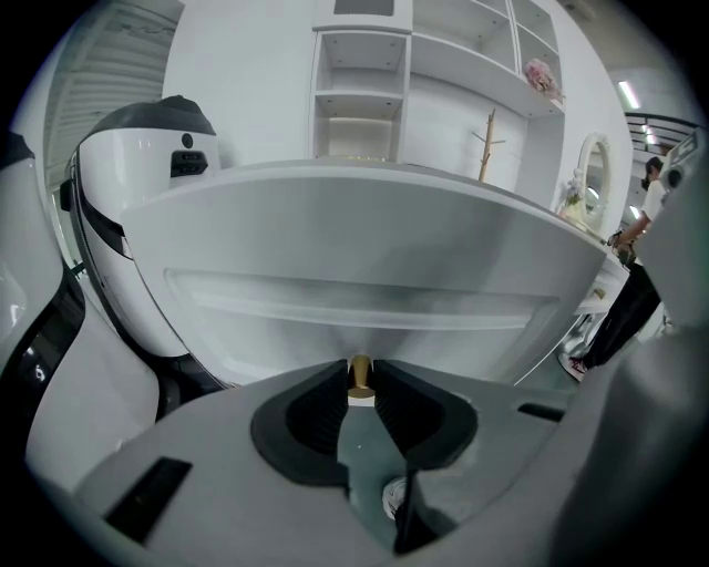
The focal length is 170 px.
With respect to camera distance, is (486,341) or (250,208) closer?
(250,208)

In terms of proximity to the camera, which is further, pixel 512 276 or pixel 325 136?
pixel 325 136

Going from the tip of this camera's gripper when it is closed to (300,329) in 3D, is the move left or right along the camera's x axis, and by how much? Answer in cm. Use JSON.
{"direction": "left", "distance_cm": 4.8}

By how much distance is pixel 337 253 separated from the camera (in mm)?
91

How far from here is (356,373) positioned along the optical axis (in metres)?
0.11

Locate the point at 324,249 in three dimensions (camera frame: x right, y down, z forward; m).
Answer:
(-0.018, -0.017, 0.090)

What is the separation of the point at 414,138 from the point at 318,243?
804mm

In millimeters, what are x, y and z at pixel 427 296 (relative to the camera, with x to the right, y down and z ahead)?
(45, 9, 102)

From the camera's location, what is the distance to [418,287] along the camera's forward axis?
0.325ft

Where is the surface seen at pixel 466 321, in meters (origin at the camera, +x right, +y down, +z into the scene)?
(0.079, 0.029, 0.105)

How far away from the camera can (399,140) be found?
0.40 metres

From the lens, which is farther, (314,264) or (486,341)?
(486,341)

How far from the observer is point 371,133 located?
56.2cm

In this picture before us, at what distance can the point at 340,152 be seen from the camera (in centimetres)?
61.0

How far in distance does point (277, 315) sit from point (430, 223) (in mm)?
108

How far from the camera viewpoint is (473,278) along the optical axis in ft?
0.31

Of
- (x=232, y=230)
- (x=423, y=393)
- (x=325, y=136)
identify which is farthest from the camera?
(x=325, y=136)

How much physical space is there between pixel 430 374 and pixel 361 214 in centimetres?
9.4

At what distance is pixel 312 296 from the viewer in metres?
0.10

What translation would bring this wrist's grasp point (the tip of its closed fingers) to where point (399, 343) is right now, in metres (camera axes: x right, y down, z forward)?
(0.023, -0.008, 0.007)

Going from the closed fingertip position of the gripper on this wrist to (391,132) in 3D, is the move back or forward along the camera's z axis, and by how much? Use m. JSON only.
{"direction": "forward", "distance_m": 0.433}

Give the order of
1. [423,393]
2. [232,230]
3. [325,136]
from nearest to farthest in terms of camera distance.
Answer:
[423,393] → [232,230] → [325,136]

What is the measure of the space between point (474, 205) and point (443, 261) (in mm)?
36

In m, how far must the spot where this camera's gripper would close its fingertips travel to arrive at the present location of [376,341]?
0.01

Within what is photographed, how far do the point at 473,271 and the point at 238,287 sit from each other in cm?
15.5

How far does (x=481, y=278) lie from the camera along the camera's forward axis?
9.6cm

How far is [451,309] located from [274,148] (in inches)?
36.30
